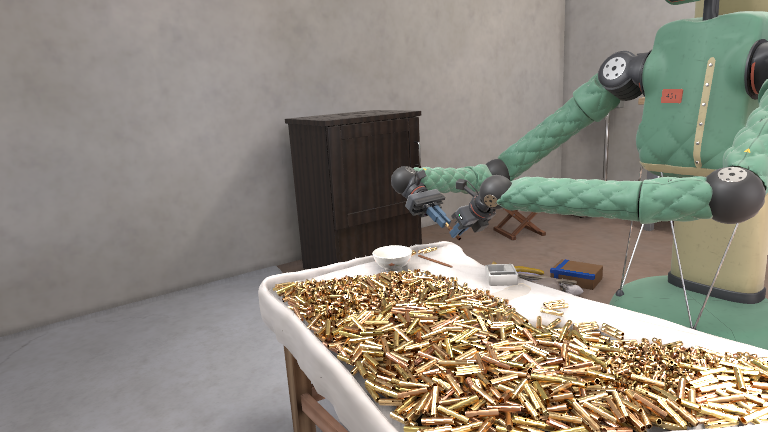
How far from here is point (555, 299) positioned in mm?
1269

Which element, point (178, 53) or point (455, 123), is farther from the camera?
point (455, 123)

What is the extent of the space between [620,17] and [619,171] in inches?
43.08

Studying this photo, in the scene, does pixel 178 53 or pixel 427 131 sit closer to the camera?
pixel 178 53

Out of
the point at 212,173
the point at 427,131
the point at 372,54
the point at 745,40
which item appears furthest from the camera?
the point at 427,131

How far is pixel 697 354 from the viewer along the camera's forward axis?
958 mm

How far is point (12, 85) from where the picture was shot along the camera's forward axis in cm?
216.8

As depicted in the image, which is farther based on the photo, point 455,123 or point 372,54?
point 455,123

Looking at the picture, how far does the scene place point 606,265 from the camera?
269.9 centimetres

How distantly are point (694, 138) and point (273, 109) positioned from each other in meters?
2.027

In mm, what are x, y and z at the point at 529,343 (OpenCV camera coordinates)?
(277, 243, 1000)

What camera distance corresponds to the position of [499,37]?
145.66 inches

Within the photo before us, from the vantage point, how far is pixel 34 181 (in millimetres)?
2268

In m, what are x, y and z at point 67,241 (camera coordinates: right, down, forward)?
(-1.432, 0.115, 2.379)

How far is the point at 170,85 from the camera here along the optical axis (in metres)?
2.516

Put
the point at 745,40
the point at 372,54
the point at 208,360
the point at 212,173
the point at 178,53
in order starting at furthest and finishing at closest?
1. the point at 372,54
2. the point at 212,173
3. the point at 178,53
4. the point at 208,360
5. the point at 745,40

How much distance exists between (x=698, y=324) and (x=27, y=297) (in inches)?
103.66

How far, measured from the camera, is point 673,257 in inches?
73.53

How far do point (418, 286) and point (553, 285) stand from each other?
1185mm

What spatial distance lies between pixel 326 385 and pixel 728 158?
95.2 centimetres

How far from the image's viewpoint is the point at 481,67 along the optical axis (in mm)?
3650

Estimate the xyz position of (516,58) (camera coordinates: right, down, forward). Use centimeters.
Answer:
(96.6, -114.8, 383.3)

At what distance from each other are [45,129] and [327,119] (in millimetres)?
1210
